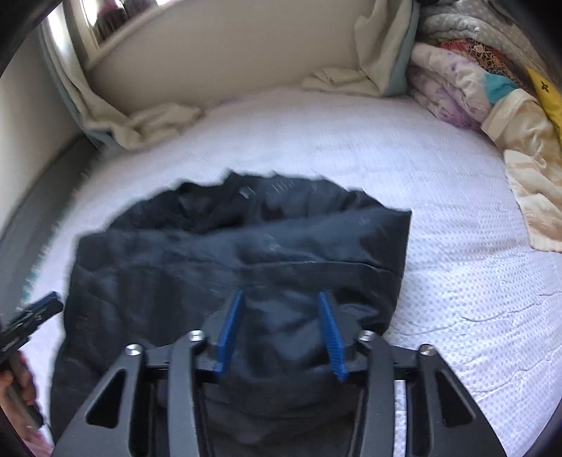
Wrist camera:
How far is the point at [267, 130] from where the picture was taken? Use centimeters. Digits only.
45

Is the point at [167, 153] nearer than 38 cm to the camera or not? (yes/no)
no

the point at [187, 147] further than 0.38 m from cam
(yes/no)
yes

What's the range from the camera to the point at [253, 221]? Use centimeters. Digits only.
25

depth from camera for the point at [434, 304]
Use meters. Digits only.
0.16

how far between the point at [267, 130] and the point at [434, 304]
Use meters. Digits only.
0.46

